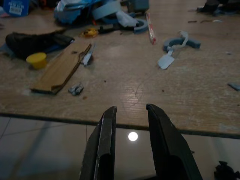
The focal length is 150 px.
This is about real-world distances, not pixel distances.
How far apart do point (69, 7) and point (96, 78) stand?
0.253m

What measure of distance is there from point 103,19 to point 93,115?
31.3cm

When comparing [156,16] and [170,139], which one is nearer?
[170,139]

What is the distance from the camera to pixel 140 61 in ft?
0.807

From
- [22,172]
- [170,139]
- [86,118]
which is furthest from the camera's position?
[22,172]

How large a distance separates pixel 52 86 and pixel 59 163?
82.0 centimetres

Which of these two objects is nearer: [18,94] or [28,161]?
[18,94]

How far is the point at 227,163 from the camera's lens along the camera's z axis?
2.613 ft

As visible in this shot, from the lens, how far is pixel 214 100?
0.170 metres

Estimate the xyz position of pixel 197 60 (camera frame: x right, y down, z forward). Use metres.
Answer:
(0.122, -0.046, 0.237)

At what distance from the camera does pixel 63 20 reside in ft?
1.279

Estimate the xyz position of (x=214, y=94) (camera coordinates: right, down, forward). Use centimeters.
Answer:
(11.1, 0.6, 17.7)

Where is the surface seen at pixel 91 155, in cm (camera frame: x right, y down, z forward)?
(-1.2, 2.9, 6.7)

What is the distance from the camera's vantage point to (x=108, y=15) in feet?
1.251

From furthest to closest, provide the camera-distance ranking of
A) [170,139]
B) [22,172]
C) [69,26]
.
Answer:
[22,172], [69,26], [170,139]

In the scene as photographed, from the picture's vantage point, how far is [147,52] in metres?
0.266

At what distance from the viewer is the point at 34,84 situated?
0.214 m

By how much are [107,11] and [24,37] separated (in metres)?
0.205

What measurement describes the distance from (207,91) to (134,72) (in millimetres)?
96

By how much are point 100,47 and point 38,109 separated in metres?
0.169

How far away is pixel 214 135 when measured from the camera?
0.463 ft

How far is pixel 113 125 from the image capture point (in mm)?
83

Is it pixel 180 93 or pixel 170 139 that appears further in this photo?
pixel 180 93
